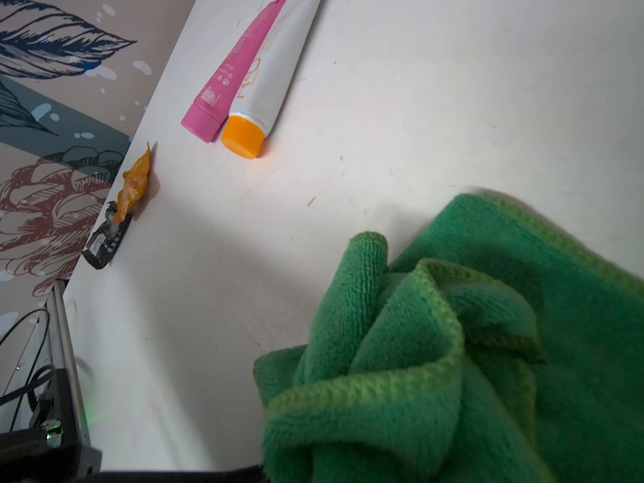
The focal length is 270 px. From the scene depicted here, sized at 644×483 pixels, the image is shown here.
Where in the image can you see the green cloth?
[473,355]

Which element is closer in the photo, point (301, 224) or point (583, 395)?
point (583, 395)

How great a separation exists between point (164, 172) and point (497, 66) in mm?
316

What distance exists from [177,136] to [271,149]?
0.627 feet

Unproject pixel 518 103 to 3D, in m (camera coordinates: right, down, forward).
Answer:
(0.068, -0.045, 0.090)

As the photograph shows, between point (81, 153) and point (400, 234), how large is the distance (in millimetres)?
623

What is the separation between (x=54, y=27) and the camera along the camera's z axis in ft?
1.425

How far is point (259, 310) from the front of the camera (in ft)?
0.506

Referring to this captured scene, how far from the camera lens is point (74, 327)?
387mm

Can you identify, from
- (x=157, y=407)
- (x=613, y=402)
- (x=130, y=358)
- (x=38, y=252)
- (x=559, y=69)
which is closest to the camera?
(x=613, y=402)

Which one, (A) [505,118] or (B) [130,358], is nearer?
(A) [505,118]

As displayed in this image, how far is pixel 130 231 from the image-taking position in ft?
1.091

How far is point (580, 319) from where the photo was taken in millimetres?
68

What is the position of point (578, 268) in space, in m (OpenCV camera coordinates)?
(0.070, 0.007, 0.070)

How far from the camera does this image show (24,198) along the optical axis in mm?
484

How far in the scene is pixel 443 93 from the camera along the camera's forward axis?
0.362 feet

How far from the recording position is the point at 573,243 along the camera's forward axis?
0.072m

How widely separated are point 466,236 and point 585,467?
6.0 centimetres
